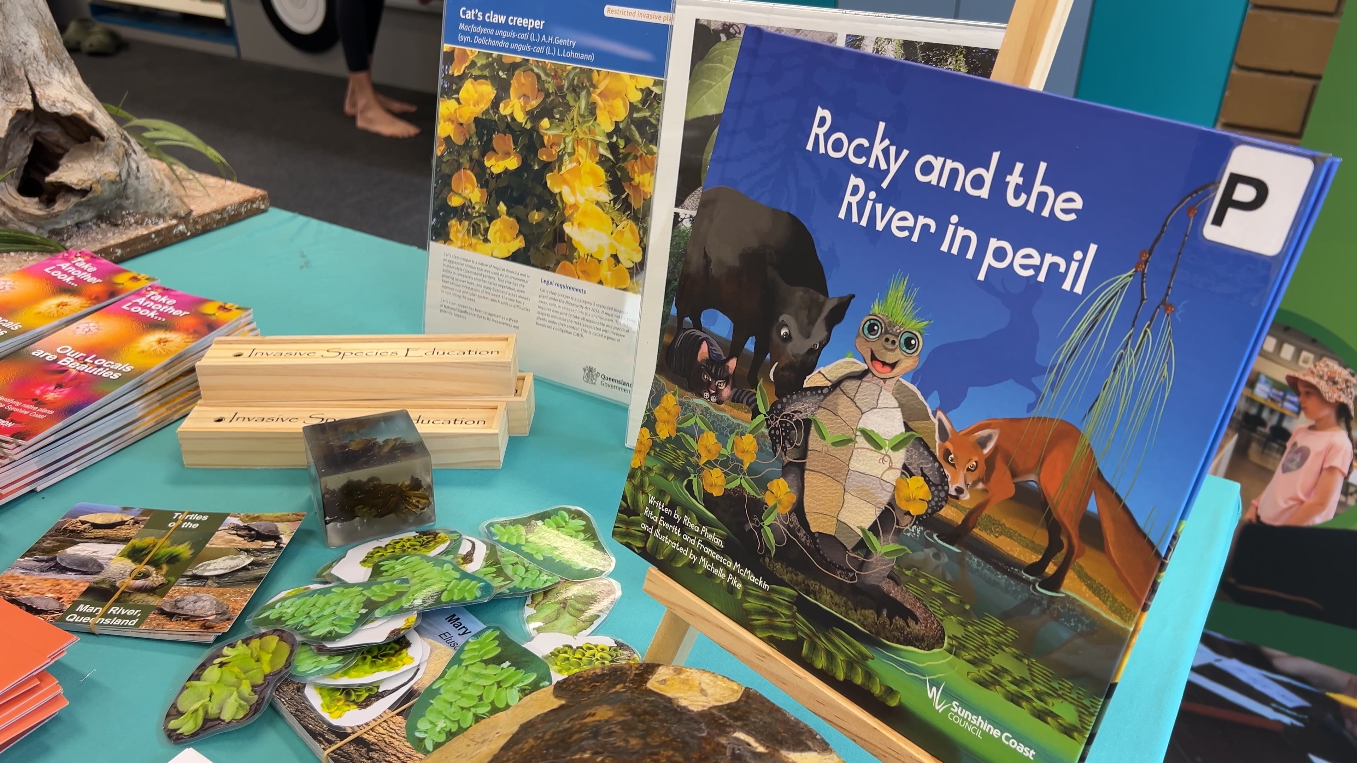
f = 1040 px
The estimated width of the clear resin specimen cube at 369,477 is 7 cm.
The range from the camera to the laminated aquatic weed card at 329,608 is 51 cm.
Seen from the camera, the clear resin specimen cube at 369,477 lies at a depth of 57 cm.
